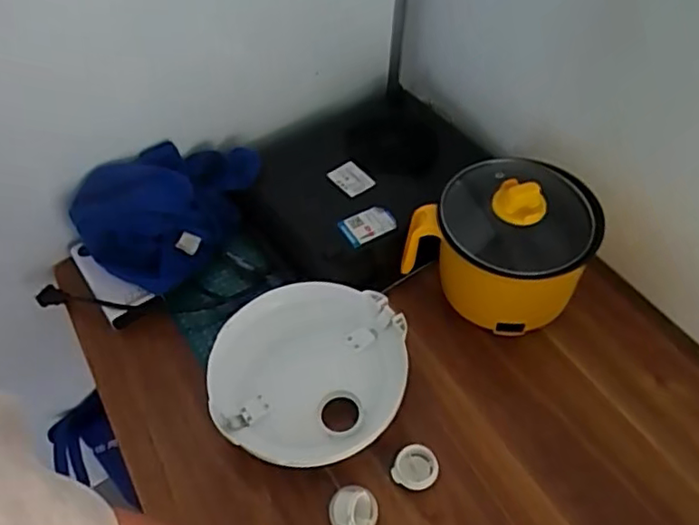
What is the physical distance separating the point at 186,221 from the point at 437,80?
474mm

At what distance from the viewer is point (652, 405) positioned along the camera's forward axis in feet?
2.136

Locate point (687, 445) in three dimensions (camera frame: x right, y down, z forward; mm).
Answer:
(341, 185, 623)

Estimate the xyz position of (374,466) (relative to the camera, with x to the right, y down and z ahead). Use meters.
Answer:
(0.025, 0.202, 0.611)

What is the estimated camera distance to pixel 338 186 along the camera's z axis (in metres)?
0.810

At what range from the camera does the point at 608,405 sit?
661 millimetres

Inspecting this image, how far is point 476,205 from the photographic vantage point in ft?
2.417

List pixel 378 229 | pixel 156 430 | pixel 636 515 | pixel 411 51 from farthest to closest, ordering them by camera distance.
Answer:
pixel 411 51
pixel 378 229
pixel 156 430
pixel 636 515

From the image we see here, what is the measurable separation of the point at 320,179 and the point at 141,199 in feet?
0.755

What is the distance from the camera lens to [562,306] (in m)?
0.702

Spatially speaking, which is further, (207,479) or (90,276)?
(90,276)

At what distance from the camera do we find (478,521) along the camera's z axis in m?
0.602

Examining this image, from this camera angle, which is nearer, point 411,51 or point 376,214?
point 376,214

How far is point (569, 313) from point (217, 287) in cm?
43.0

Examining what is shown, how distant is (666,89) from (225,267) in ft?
2.844

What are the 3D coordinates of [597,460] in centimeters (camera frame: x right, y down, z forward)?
(25.3, 20.2, 63.3)

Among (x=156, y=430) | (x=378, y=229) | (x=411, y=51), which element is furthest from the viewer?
(x=411, y=51)

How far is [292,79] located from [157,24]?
365mm

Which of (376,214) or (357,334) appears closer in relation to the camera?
(357,334)

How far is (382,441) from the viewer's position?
0.611m

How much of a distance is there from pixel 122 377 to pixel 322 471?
0.256 metres

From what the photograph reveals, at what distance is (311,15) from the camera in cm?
81.2

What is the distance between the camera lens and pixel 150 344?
2.348 ft
